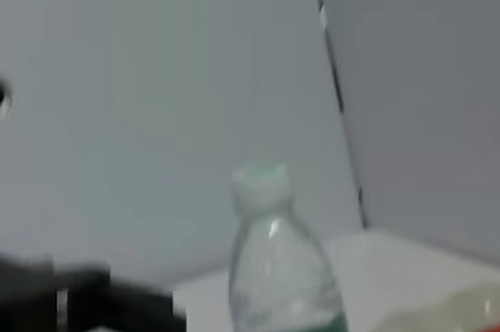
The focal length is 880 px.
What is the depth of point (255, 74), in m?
0.924
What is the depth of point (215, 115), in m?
0.913
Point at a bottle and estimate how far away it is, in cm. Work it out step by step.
Location: (287, 313)
Edges: (232, 311), (339, 292)
Apparent span = sqrt((339 - 232)**2 + (311 - 292)**2) = 109 px
Real span ~ 5.6 cm
Depth = focal length * real span / apparent span = 880 * 5.6 / 109 = 45.2 cm
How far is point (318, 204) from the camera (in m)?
0.951
